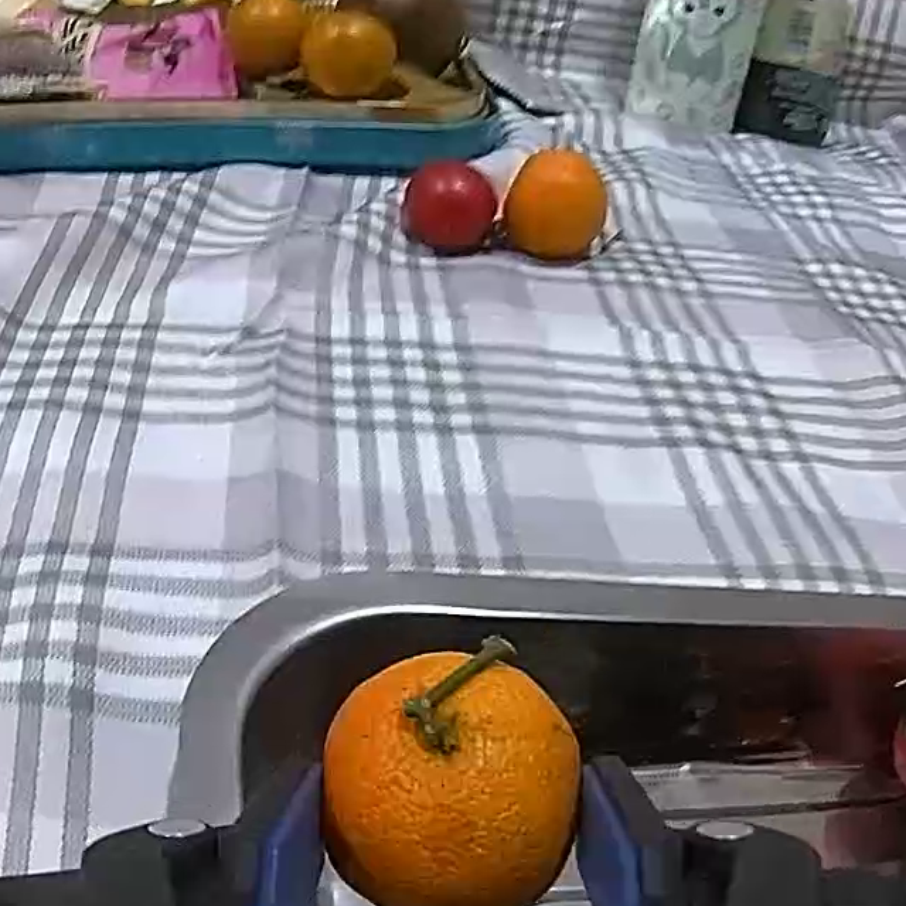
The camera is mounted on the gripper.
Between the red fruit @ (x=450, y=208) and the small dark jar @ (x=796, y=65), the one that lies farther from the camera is the small dark jar.
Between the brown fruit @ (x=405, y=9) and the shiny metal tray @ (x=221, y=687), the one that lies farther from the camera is the brown fruit.
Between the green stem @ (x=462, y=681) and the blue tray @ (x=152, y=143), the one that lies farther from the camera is the blue tray.
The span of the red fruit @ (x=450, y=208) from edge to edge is 0.03 meters.
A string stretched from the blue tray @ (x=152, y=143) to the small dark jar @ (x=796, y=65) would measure 0.36 meters.
